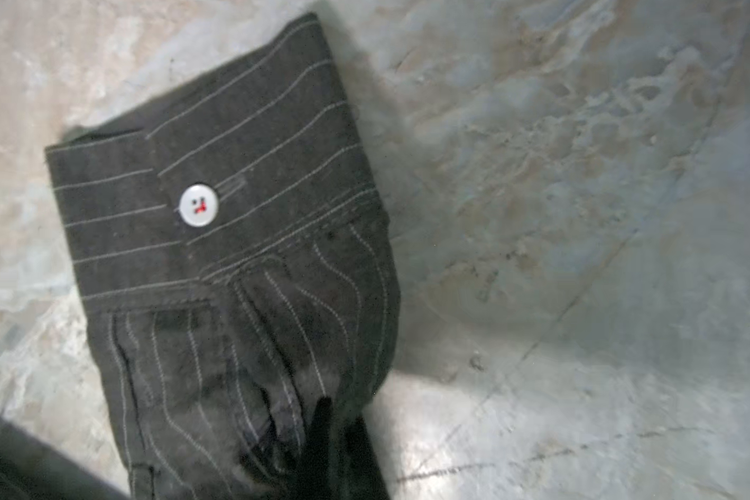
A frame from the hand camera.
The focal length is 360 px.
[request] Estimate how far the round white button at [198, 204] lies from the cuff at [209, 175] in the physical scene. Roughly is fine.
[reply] 1 centimetre
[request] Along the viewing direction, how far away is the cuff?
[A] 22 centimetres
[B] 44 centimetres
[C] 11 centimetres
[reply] C
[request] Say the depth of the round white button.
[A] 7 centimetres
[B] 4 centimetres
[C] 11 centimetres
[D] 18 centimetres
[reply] C
